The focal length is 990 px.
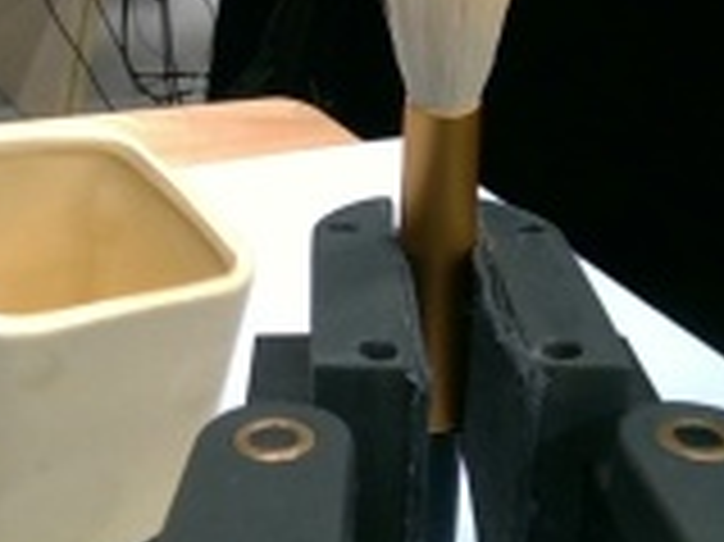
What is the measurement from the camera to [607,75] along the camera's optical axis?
1347 mm

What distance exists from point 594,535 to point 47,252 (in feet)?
0.779

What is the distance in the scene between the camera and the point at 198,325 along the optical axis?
23.4 centimetres

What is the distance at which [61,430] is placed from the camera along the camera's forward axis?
22.3cm

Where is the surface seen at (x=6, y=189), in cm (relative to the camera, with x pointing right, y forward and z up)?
(-9.8, 26.9, 2.3)

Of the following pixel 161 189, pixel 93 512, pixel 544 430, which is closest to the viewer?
pixel 544 430

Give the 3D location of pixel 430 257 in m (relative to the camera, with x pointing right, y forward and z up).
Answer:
(0.007, 0.101, 0.001)

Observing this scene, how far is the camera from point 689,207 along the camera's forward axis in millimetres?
1294

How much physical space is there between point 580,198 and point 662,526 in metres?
1.389

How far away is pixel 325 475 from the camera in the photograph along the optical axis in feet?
0.221

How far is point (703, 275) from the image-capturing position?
4.264 ft

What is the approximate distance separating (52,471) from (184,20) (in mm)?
1749

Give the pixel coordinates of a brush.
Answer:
[439, 111]

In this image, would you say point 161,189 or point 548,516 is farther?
point 161,189

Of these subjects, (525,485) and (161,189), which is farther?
(161,189)

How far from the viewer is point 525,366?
0.082 meters

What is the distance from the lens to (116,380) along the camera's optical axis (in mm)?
224

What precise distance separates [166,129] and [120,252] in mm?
301
